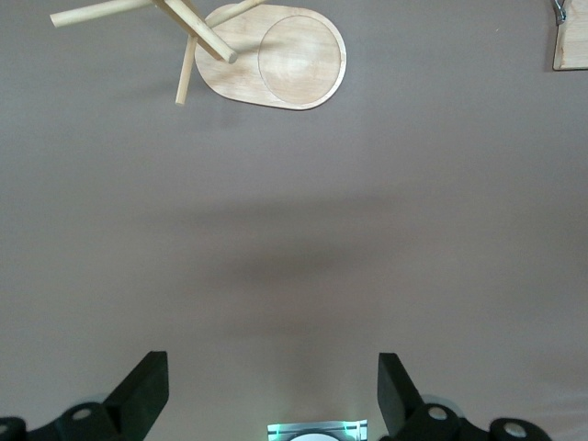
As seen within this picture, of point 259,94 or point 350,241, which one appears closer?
point 259,94

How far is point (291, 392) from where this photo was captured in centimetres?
66.7

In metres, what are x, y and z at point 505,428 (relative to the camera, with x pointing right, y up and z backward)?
(0.057, -0.055, -0.096)

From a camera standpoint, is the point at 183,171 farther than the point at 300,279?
No

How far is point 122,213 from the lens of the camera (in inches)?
22.30

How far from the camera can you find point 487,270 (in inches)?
24.01

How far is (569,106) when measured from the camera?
0.540 meters

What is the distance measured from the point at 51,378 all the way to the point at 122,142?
0.458 m

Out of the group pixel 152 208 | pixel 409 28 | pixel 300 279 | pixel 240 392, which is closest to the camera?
pixel 409 28

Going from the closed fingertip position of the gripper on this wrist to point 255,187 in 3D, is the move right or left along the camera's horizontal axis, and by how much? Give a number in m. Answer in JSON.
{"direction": "left", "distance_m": 0.054}

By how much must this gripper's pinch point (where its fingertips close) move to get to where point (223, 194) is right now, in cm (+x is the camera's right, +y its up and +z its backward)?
(-10.5, 11.0, -39.8)

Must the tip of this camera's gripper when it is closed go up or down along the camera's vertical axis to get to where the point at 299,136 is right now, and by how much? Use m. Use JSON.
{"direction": "up", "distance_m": 0.196}

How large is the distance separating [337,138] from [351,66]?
0.104 m

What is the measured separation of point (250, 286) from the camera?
60.6 centimetres

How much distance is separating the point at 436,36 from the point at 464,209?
0.266m

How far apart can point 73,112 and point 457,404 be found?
0.839 metres

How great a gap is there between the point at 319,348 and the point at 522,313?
0.370 meters

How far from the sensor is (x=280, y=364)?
64.9 centimetres

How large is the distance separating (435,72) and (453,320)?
419mm

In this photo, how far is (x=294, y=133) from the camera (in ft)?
1.774

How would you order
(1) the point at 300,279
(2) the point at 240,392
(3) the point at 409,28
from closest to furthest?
(3) the point at 409,28
(1) the point at 300,279
(2) the point at 240,392

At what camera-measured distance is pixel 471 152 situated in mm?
555

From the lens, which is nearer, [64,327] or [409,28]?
[409,28]

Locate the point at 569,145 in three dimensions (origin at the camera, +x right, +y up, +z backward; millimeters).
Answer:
(429, 124, -556)

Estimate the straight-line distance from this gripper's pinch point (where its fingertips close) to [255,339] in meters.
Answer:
0.494

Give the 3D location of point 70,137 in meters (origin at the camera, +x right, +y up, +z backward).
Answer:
(-0.342, 0.132, -0.533)

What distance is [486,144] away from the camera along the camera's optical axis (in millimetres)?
552
